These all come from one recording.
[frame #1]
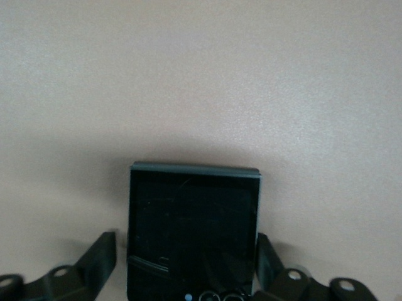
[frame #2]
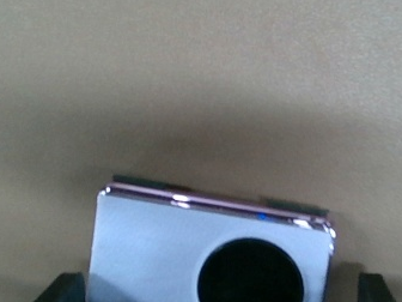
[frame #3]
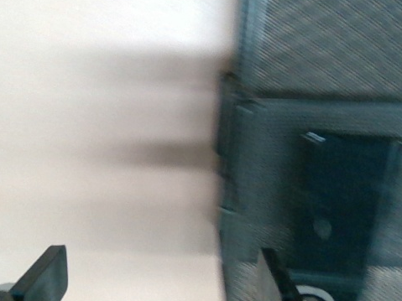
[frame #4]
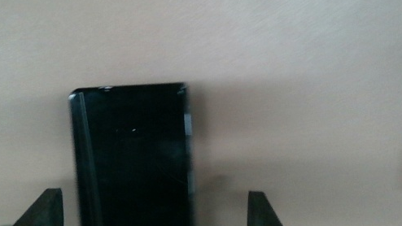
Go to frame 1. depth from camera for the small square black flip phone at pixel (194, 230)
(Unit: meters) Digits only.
0.131

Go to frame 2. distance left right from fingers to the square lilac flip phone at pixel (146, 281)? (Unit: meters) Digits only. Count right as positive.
-0.023

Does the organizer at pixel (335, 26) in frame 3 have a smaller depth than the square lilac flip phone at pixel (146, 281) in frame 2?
No

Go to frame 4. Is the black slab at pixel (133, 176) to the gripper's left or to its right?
left

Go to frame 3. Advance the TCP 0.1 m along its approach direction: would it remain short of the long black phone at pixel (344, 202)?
No

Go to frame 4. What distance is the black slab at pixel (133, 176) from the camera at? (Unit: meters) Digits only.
0.176

